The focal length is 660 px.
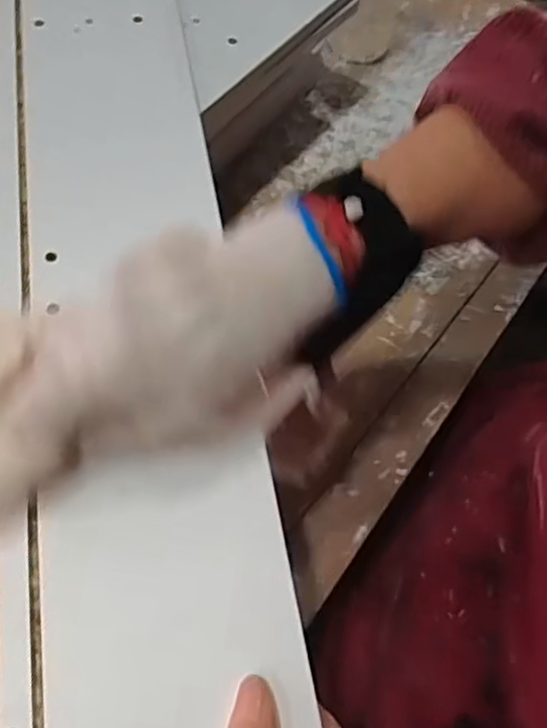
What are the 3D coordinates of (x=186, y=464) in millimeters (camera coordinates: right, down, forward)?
(-39, 45, 292)

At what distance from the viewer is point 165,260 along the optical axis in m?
0.267

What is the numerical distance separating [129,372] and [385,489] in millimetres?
232

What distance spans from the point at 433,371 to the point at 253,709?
0.283 meters

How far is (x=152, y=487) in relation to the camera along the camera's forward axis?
288mm

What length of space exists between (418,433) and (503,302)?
0.438 feet

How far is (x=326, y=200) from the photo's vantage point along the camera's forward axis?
270 mm

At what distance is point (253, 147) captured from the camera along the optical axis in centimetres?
55.4

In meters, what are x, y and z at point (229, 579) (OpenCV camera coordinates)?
(-0.019, 0.092, 0.279)

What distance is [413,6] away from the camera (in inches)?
26.06

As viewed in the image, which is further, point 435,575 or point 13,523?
point 435,575

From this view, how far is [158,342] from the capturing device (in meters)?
0.250

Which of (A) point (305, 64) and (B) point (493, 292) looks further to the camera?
(A) point (305, 64)

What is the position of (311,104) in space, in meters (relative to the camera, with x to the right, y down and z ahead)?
(0.033, -0.231, 0.587)

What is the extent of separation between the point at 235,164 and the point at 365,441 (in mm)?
259

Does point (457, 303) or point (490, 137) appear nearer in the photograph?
point (490, 137)

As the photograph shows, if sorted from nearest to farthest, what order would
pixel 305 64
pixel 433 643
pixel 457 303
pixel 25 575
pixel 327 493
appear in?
pixel 25 575 < pixel 433 643 < pixel 327 493 < pixel 457 303 < pixel 305 64

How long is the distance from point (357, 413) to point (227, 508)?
0.178 m

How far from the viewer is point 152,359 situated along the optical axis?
25.1cm

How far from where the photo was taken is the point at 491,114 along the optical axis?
0.280m

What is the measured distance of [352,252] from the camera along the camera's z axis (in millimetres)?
264

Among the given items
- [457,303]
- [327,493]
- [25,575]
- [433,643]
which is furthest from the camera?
[457,303]

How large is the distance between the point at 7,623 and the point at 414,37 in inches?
24.50
